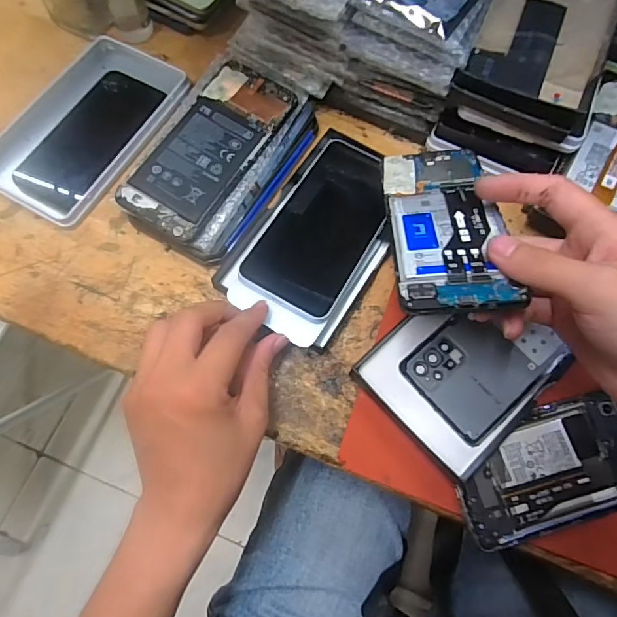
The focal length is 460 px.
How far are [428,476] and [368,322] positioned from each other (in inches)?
4.66

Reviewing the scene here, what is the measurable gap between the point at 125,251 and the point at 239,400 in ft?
0.546

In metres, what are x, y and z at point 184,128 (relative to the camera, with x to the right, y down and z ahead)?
(-0.101, -0.147, 0.372)

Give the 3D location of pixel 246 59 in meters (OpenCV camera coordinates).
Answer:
(-0.054, -0.217, 0.398)

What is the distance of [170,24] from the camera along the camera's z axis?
44.7 cm

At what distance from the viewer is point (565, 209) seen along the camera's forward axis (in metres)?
0.274

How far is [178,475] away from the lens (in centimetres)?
27.0

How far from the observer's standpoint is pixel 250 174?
1.232 ft

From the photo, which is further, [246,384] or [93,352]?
[93,352]

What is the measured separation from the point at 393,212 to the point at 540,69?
0.556 feet

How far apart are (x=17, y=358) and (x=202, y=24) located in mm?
855

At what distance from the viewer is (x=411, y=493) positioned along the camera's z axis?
12.50 inches

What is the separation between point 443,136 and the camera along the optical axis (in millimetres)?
408

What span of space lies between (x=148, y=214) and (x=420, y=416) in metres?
0.251

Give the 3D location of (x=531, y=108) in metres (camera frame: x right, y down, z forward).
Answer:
(0.168, -0.152, 0.350)

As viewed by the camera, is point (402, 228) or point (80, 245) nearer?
point (402, 228)

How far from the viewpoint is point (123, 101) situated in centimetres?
50.6

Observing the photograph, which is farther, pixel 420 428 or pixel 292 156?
pixel 292 156

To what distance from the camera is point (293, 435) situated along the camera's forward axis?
1.084 feet

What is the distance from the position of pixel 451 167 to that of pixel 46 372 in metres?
1.026

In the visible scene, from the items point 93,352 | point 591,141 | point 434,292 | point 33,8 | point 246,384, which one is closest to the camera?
point 434,292

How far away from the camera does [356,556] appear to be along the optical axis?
394 mm

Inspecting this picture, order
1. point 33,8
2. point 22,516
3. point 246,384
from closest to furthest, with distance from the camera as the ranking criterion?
1. point 246,384
2. point 33,8
3. point 22,516
